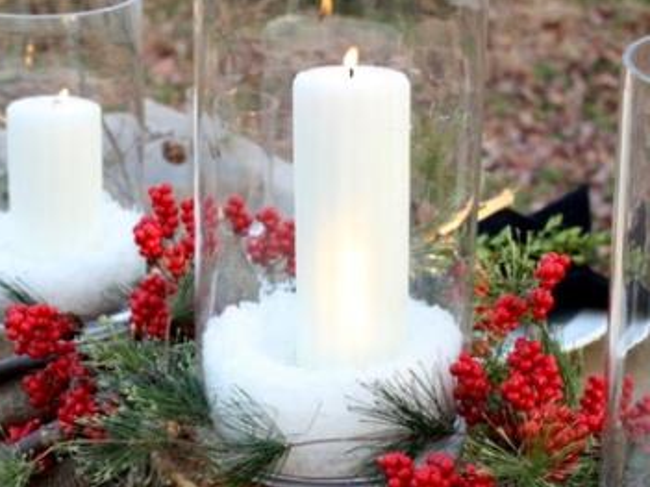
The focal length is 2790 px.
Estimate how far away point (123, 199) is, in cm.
226.0
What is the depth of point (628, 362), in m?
1.64
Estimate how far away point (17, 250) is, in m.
2.17
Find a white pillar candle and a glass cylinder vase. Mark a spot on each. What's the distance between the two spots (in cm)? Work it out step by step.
White pillar candle: pixel (352, 215), depth ≈ 183.9 cm
Glass cylinder vase: pixel (45, 137), depth ≈ 216.9 cm
Offset in the image plane ≈ 24.7 cm
Depth offset = 216.9 - 183.9 = 33.0 cm
Total distance = sqrt(offset in the image plane^2 + depth offset^2) = sqrt(24.7^2 + 33.0^2) = 41.2 cm
